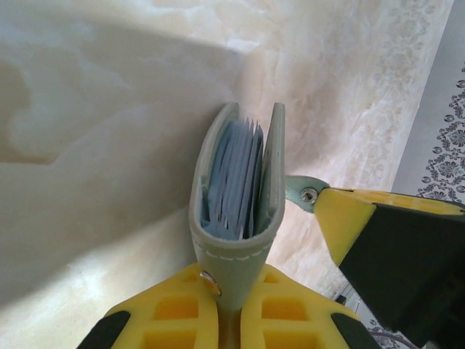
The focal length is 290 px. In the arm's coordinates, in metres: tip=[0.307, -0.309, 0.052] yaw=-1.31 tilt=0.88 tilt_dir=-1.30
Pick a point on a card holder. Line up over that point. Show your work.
Card holder: at (236, 205)
Spot straight below the gripper: (160, 237)
Error right in the image ≈ 0.002 m
Error up in the image ≈ 0.028 m
Image right, in the arm's axes = (cos(yaw), sin(yaw)) = (cos(-1.31), sin(-1.31)) = (0.258, -0.966)
Image up, in the arm's axes = (-sin(yaw), cos(yaw)) = (0.966, 0.258)
Move = error right · image right + error up · image up = 0.002 · (0.258, -0.966) + 0.028 · (0.966, 0.258) = (0.028, 0.005) m
Target = tip + move = (0.307, -0.309) + (0.028, 0.005) = (0.335, -0.304) m
Distance to move = √(0.028² + 0.005²) = 0.028 m
Lined up already (within 0.02 m)? 0.028 ≥ 0.02, so no
